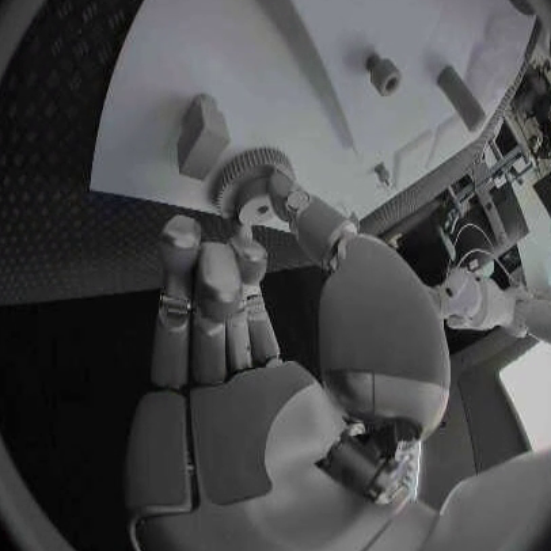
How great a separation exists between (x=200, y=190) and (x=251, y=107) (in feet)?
0.197

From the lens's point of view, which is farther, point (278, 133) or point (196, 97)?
point (278, 133)

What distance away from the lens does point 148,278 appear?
20.1cm

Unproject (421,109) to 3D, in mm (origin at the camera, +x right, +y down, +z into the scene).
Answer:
(120, -108, 96)

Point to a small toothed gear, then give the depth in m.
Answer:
[244, 183], 0.113 m

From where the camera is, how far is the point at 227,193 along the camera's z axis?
113 mm

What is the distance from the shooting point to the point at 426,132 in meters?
0.135

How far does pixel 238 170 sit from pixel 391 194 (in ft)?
1.015

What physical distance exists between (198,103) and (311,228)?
67mm

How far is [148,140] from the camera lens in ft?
0.221

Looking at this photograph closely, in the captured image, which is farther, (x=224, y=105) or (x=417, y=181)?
(x=417, y=181)

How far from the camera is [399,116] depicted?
0.099m

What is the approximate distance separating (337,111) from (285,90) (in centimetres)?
4.2

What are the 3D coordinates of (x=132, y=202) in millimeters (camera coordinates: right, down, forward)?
(-99, -38, 100)

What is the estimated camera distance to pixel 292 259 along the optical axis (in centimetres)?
41.0

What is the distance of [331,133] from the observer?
0.112 m

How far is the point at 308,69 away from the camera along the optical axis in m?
0.066

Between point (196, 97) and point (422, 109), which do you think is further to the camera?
point (422, 109)
